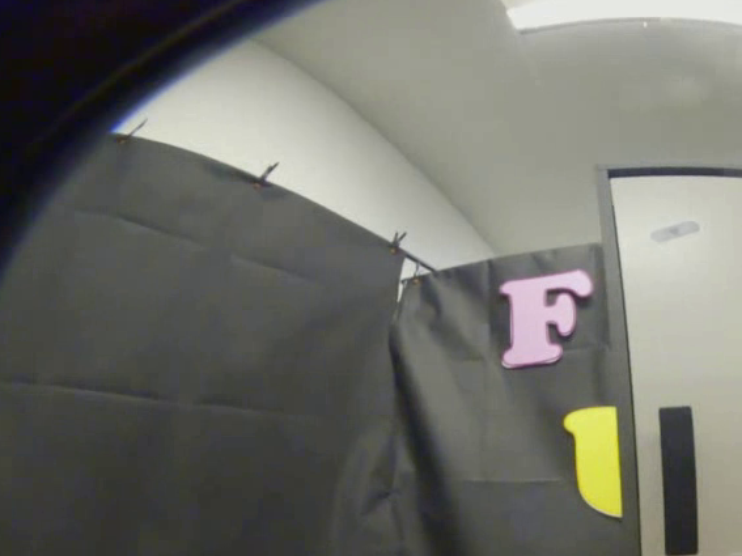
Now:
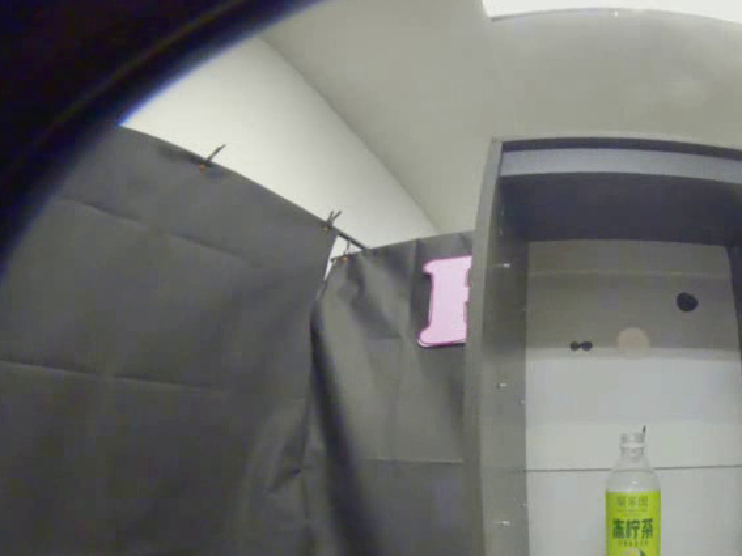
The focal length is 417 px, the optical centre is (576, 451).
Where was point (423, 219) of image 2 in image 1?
[480, 240]
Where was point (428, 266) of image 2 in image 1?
[504, 287]
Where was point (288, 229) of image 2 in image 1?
[355, 250]
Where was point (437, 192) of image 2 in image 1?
[493, 214]
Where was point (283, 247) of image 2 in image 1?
[352, 269]
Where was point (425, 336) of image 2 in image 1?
[509, 358]
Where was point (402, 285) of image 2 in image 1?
[479, 307]
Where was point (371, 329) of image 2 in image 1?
[452, 350]
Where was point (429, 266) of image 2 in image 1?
[506, 287]
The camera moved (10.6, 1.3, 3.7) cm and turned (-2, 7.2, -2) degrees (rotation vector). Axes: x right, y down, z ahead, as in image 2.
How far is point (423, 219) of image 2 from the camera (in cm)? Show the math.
Same point in image 1: (480, 240)
Lens distortion: too large to triangulate
Depth by eye ~ 244.1 cm
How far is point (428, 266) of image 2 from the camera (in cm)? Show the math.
Same point in image 1: (504, 287)
Lens distortion: too large to triangulate
Depth by eye ~ 113.7 cm
